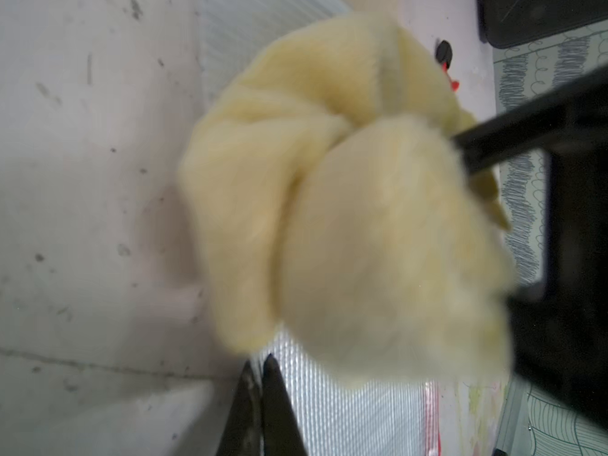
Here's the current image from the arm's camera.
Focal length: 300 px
**Question:** Range to the spot at (23, 141)? Tell me briefly.
**Answer:** Around 49 mm.

**Question:** distance the spot at (196, 320) and the spot at (195, 401)
Tell me briefly.
**Answer:** Just about 20 mm.

**Question:** Find the distance between the spot at (176, 302) and the camera. Tell me briefly.
**Answer:** Depth: 76 mm.

**Question:** What's the depth of the spot at (195, 401) in this frame? Tell me briefly.
**Answer:** Somewhere near 82 mm.

**Question:** Which is further into the scene, the spot at (462, 390) or the spot at (196, 320)? Answer in a sentence.
**Answer:** I'd go with the spot at (462, 390).

**Question:** The spot at (167, 57) — depth? Tell me briefly.
**Answer:** Somewhere near 69 mm.

**Question:** Give the depth of the spot at (162, 81) relative to the camera. Tell me briefly.
**Answer:** Depth: 69 mm.

**Question:** The spot at (23, 141) is how far from the spot at (462, 390)? Tell me briefly.
**Answer:** approx 324 mm

